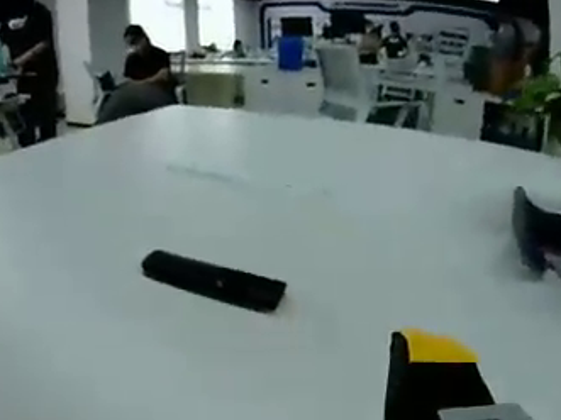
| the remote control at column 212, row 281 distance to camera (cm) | 34.3 |
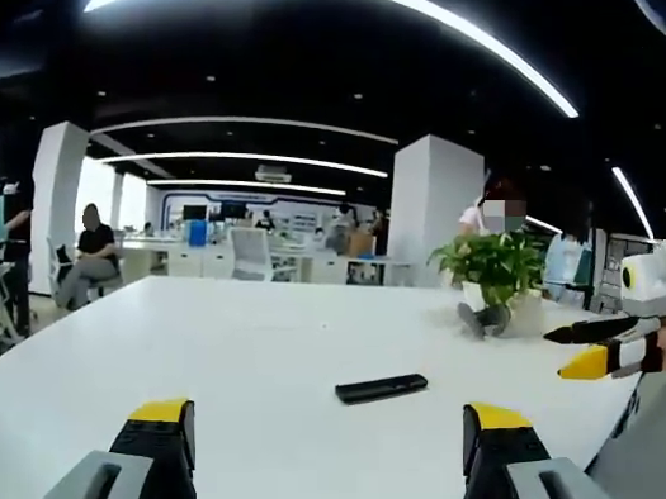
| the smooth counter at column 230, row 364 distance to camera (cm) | 40.1 |
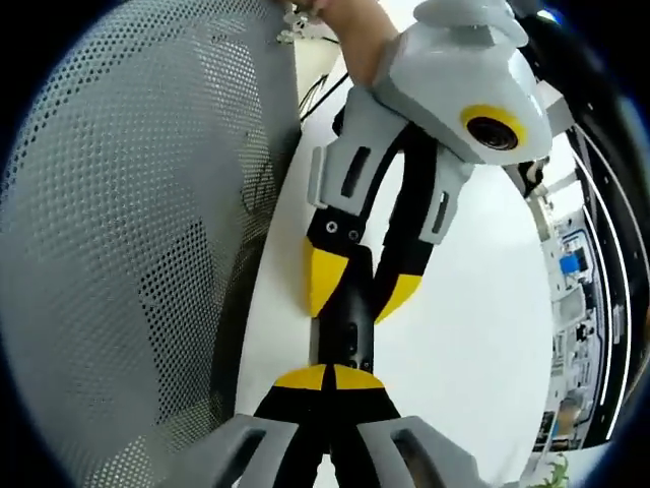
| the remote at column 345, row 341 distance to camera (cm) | 12.8 |
